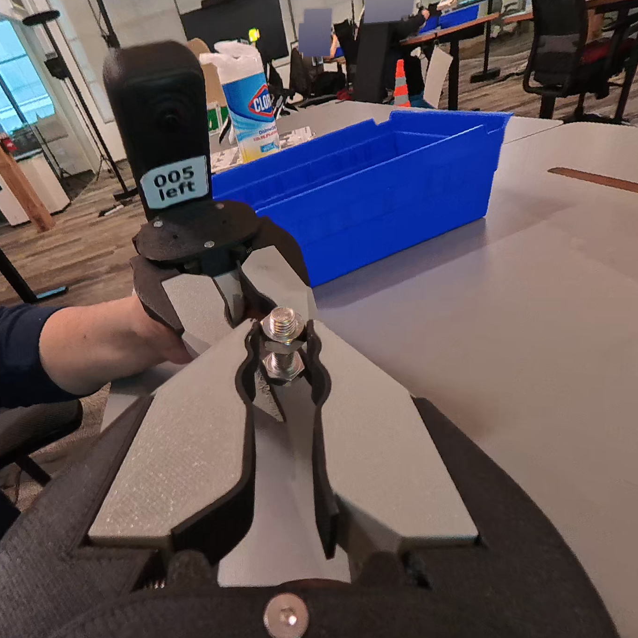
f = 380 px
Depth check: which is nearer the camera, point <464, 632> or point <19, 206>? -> point <464, 632>
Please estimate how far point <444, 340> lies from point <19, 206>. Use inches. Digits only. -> 237.2
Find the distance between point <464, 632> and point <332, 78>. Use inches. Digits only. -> 233.3
